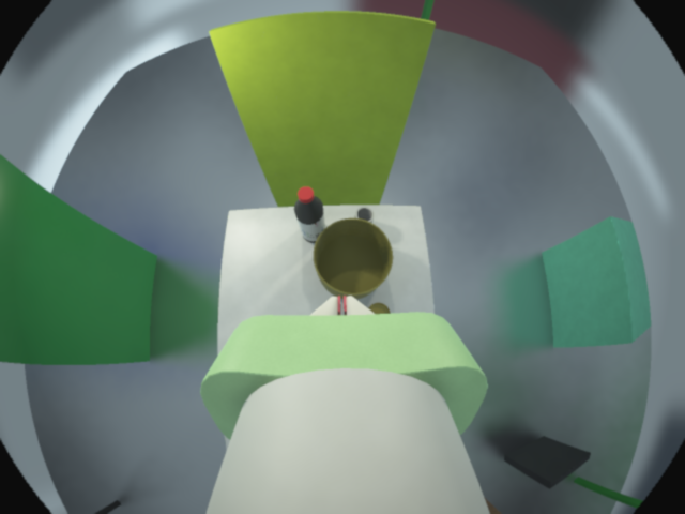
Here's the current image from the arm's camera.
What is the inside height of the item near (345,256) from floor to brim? around 90 mm
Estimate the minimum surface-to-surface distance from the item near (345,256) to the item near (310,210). around 16 mm
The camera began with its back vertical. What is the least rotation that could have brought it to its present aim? around 73 degrees
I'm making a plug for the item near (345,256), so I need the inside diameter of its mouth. around 163 mm
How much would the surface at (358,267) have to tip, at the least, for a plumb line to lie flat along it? around 90 degrees
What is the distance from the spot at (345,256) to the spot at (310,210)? around 172 mm
